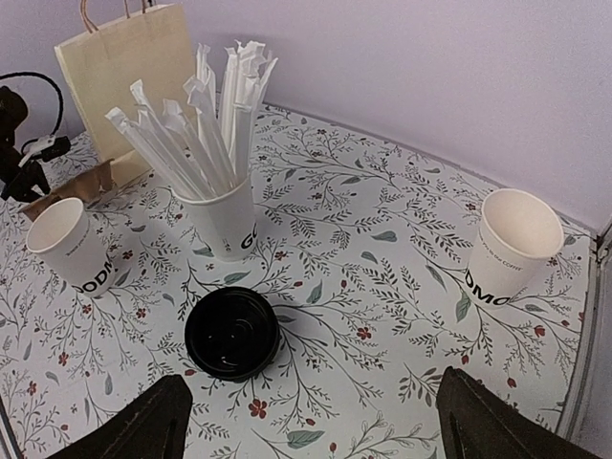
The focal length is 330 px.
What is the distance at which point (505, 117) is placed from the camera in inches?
16.02

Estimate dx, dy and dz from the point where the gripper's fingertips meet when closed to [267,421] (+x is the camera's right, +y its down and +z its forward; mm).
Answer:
(-37, 121, 162)

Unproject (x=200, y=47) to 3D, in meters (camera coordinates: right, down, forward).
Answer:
(-0.109, -0.183, 0.285)

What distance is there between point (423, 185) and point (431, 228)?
3.39 inches

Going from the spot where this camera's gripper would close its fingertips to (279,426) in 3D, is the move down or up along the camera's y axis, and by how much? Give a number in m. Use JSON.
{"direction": "down", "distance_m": 0.124}

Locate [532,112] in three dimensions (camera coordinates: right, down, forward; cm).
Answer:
(32.4, -16.5, 37.3)

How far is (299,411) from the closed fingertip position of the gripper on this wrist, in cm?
20.2

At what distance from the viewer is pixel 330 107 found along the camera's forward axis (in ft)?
2.020

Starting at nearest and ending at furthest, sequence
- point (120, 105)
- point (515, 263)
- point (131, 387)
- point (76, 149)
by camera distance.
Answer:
point (515, 263)
point (131, 387)
point (120, 105)
point (76, 149)

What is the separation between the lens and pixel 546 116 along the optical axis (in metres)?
0.360

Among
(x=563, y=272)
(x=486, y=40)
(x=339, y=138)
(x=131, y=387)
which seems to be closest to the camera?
(x=131, y=387)

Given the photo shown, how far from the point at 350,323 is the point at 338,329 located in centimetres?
1.4

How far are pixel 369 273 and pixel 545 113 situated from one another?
34.3 cm

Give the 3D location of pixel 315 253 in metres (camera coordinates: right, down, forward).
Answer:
(0.009, 0.032, 0.386)

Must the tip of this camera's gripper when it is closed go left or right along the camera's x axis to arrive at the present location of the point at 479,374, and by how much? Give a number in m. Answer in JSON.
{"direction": "right", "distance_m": 0.166}

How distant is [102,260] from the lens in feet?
1.144

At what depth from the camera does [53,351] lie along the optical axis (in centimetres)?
30.0

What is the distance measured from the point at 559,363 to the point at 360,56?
53.4 centimetres

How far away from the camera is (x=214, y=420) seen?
0.257m

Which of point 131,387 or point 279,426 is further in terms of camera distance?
point 131,387

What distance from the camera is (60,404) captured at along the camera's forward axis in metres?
0.254

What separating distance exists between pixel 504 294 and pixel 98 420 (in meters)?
0.434

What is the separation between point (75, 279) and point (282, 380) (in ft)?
0.886

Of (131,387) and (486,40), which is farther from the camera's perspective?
(486,40)

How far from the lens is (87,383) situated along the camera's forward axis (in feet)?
0.904

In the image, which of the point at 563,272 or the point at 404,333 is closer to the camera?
the point at 404,333

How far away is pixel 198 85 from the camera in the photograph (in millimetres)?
204
